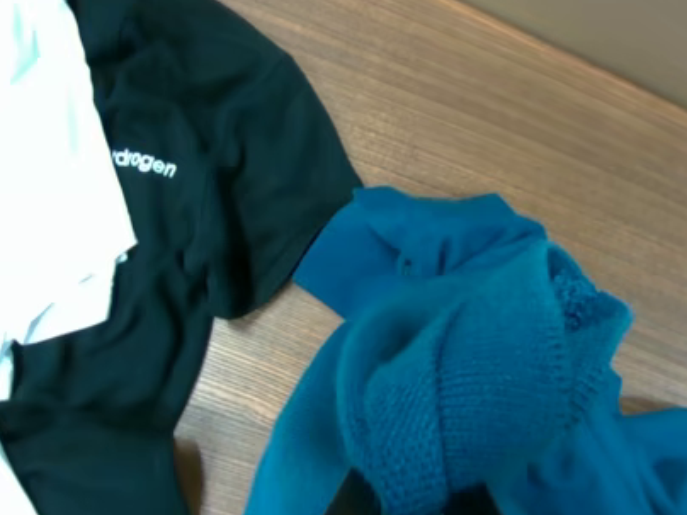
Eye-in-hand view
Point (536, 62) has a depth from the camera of 46 centimeters.
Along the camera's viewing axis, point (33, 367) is 36 centimeters out.
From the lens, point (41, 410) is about 35 centimeters away.
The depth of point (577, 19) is 43 centimeters.
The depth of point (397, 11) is 46 centimeters.
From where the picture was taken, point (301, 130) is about 41 centimeters away.
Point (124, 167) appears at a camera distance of 40 centimeters.
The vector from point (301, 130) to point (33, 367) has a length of 23 centimeters.
